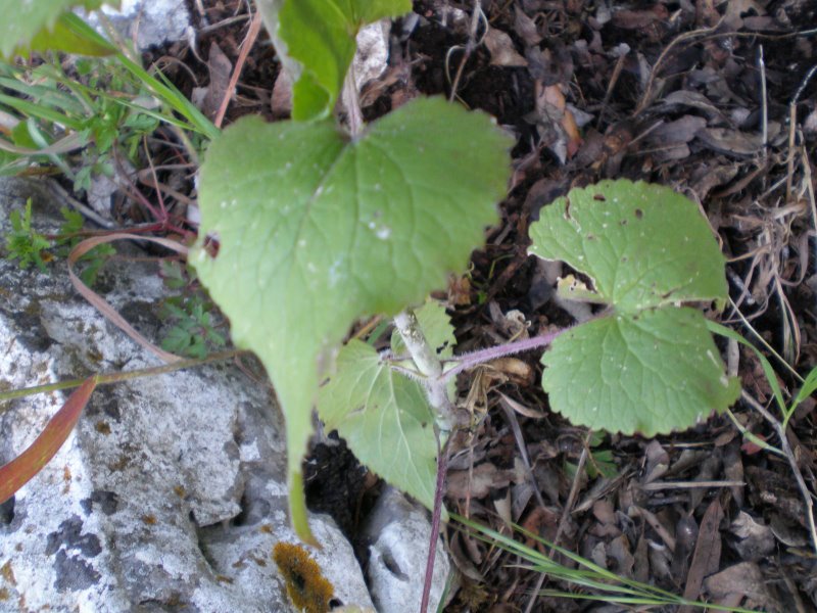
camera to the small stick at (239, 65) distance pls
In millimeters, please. 284
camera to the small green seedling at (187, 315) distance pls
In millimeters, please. 264
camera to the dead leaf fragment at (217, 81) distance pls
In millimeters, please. 298
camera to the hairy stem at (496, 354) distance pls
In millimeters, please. 234
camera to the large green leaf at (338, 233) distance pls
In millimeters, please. 177
